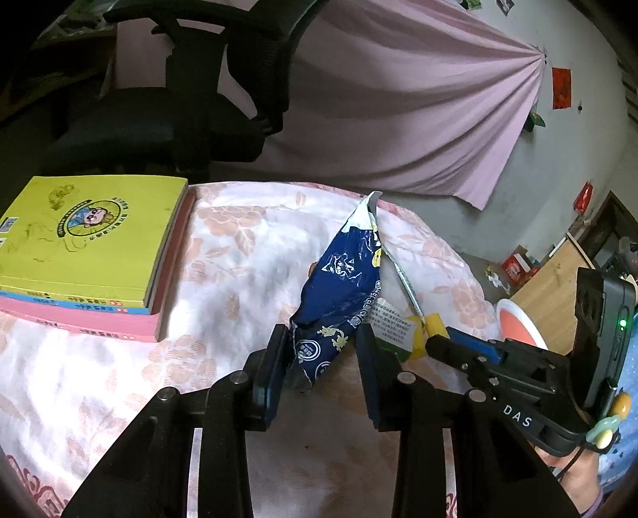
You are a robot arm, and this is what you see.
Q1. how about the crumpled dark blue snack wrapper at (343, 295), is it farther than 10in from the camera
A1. no

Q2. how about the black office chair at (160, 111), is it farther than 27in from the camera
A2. no

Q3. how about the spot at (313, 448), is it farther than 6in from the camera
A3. no

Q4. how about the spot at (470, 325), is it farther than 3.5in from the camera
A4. yes

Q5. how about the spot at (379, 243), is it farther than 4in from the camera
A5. yes

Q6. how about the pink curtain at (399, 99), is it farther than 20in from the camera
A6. yes

